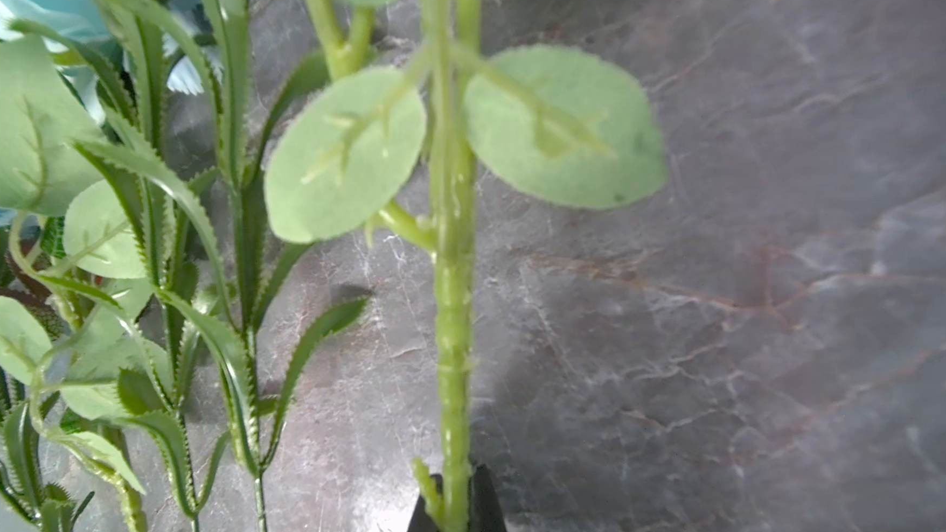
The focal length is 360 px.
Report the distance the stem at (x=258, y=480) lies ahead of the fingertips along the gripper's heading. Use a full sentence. The forward distance from the fingertips along the gripper's axis to the stem at (x=258, y=480) is 2.4 cm.
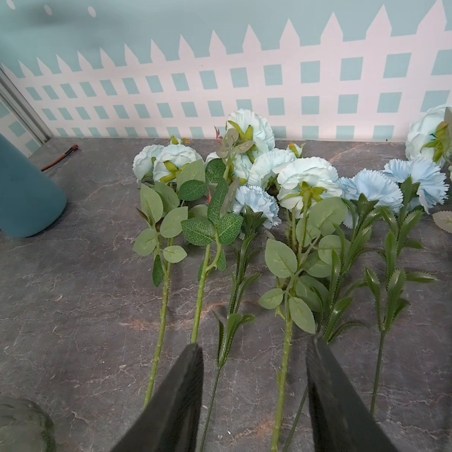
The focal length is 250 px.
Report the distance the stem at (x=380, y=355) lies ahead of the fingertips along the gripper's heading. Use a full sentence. The forward distance from the fingertips along the gripper's axis to the stem at (x=380, y=355) is 8.6 cm.
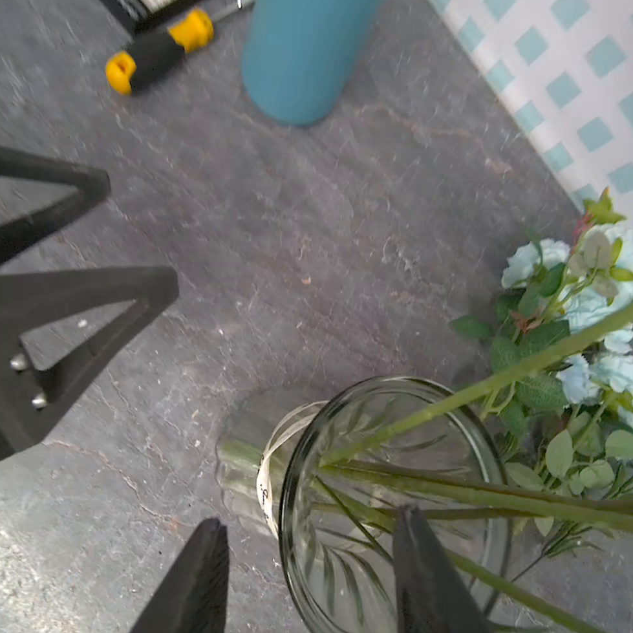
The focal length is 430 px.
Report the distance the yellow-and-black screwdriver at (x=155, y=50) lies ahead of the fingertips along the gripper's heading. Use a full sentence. The forward distance from the fingertips along the gripper's axis to the yellow-and-black screwdriver at (x=155, y=50) is 36.1 cm.
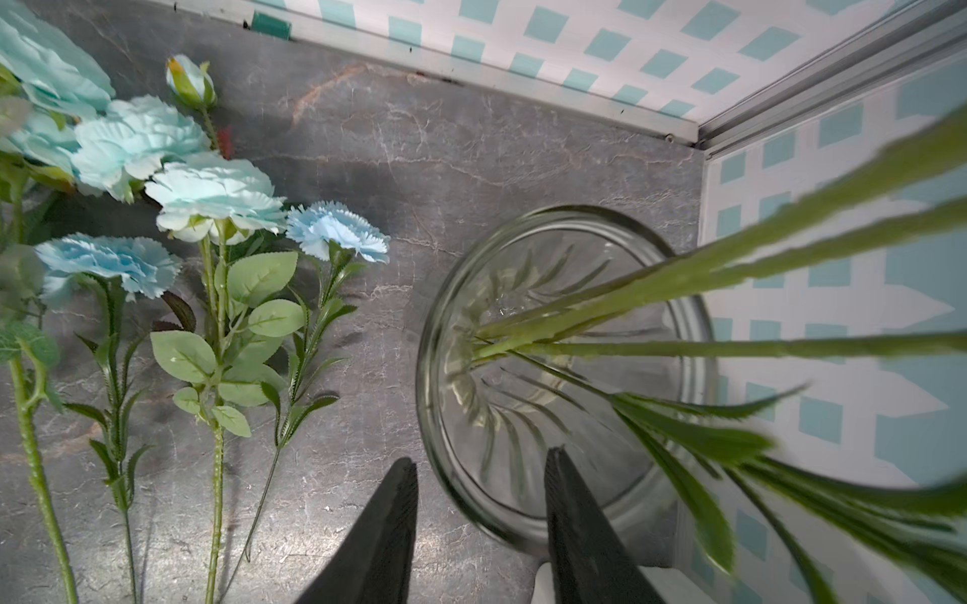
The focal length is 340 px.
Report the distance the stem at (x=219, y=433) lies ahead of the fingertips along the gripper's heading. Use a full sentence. The forward distance from the fingertips along the gripper's axis to the stem at (x=219, y=433) is 11.9 cm.
